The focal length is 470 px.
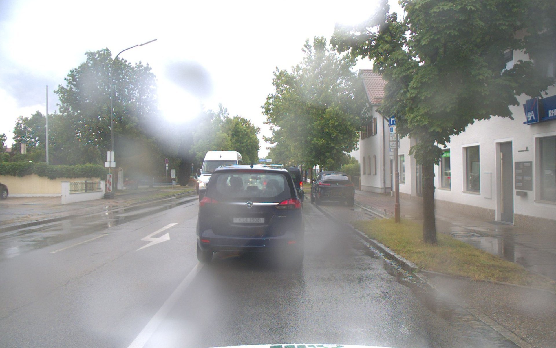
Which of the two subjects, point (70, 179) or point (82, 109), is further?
point (82, 109)

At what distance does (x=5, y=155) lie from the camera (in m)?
34.9

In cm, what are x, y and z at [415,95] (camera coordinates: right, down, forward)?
(240, -131, 846)

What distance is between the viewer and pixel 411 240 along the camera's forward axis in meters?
9.92

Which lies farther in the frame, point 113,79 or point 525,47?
point 113,79

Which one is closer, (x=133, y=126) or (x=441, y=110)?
(x=441, y=110)

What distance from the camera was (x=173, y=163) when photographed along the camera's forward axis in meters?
55.0

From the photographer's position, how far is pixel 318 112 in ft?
117

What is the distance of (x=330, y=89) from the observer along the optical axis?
3536cm

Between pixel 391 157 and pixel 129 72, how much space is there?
22.3 meters

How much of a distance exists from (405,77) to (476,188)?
916 cm

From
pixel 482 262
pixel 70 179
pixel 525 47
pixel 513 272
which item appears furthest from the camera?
pixel 70 179

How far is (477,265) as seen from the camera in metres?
7.45

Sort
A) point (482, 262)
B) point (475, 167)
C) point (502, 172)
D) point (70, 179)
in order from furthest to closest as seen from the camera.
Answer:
point (70, 179)
point (475, 167)
point (502, 172)
point (482, 262)

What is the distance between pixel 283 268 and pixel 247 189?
4.26 feet

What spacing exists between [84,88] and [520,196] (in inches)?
1282

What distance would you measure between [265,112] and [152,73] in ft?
34.7

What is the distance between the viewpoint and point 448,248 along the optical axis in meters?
8.59

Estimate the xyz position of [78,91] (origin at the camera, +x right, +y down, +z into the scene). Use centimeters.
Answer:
(-1742, -649, 3994)

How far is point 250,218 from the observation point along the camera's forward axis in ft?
23.6

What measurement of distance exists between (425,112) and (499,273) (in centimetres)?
290

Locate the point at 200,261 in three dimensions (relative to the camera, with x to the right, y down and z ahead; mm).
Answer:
(-1259, 1321, 7160)

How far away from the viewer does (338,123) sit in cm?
3290
